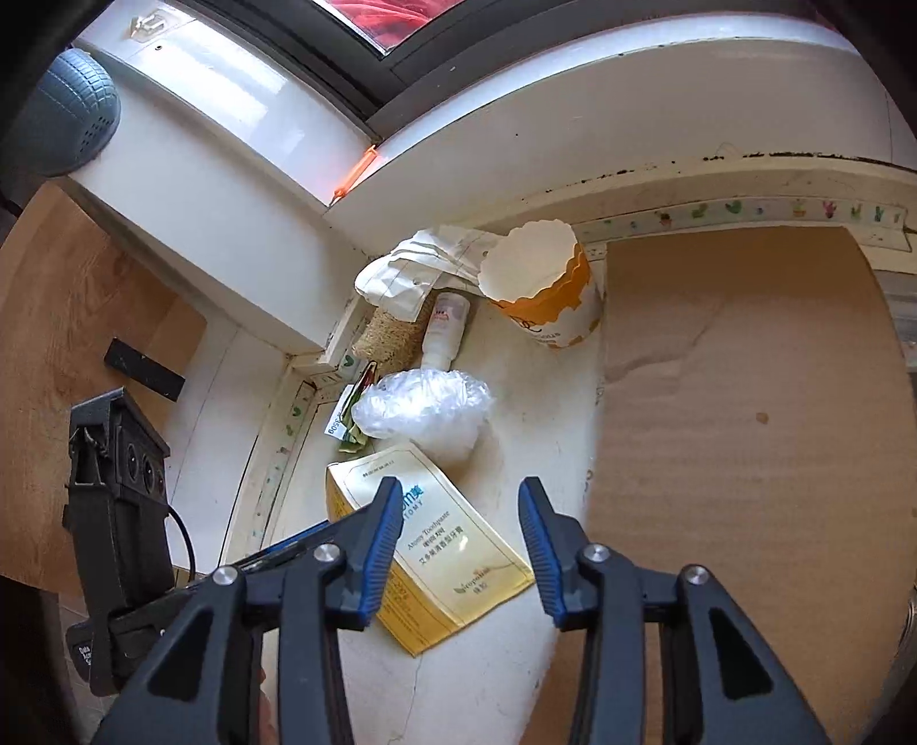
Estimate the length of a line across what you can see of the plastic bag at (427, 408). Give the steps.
Real size ≈ 6.0 cm
Endpoints: (373, 385), (478, 431)
Size in the image = √((478 - 373)² + (431 - 385)²) = 115 px
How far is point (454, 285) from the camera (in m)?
0.212
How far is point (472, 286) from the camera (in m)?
0.210
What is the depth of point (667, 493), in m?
0.113
